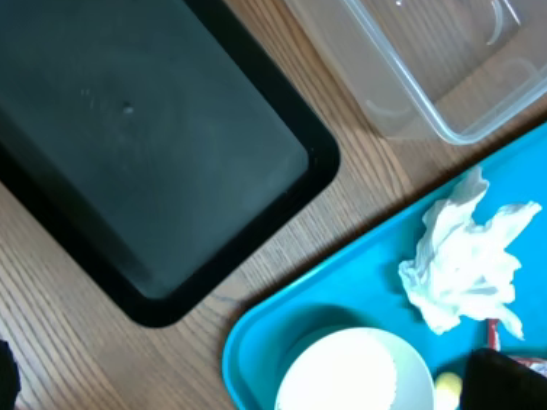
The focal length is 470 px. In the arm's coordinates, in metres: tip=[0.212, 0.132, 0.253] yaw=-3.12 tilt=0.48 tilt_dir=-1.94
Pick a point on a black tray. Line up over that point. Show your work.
Black tray: at (67, 41)
Spot straight below the gripper: (173, 238)
Gap right in the picture ≈ -0.076 m
Gap up in the picture ≈ 0.143 m
Picture right, in the arm's axes = (cos(yaw), sin(yaw)) = (cos(-3.12), sin(-3.12)) = (-1.000, -0.022)
Picture up, in the arm's axes = (-sin(yaw), cos(yaw)) = (0.022, -1.000)
Move = gap right * picture right + gap up * picture up = -0.076 * (-1.000, -0.022) + 0.143 * (0.022, -1.000) = (0.079, -0.141) m
Target = tip + move = (0.212, 0.132) + (0.079, -0.141) = (0.291, -0.009) m
Distance to move = sqrt(0.079^2 + (-0.141)^2) = 0.162 m
Lined up to begin with (within 0.02 m)? 0.162 >= 0.02, so no
